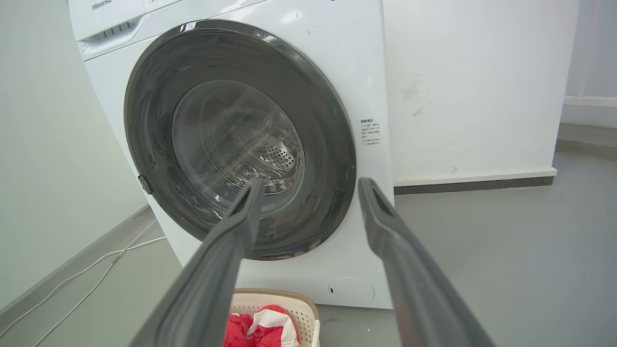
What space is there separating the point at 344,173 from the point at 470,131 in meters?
0.816

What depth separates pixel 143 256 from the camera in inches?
42.19

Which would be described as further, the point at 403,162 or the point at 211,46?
the point at 403,162

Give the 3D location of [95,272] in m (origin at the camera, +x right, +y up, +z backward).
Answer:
(-0.936, -0.451, -1.017)

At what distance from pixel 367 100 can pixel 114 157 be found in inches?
53.76

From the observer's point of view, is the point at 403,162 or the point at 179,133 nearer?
the point at 179,133

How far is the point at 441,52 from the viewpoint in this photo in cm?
85.8

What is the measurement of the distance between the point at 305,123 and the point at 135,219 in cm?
136.6

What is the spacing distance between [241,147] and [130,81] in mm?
242

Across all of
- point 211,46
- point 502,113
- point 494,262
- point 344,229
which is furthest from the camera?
point 502,113

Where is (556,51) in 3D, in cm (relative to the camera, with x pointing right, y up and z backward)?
(88.3, 42.2, -78.3)

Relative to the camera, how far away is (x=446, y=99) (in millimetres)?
916

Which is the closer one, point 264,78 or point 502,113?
point 264,78

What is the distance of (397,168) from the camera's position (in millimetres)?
1075

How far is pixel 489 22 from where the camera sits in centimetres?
78.9

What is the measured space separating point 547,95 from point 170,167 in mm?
1276

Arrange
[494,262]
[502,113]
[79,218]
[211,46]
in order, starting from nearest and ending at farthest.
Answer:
[211,46], [494,262], [502,113], [79,218]

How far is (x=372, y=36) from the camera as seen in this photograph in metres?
0.352

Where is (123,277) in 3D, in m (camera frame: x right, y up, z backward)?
(-0.764, -0.443, -0.964)

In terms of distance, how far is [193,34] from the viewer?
0.373 m

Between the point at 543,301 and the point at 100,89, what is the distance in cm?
116.1

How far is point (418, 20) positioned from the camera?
83.3 centimetres

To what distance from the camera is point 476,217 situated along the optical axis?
2.905ft
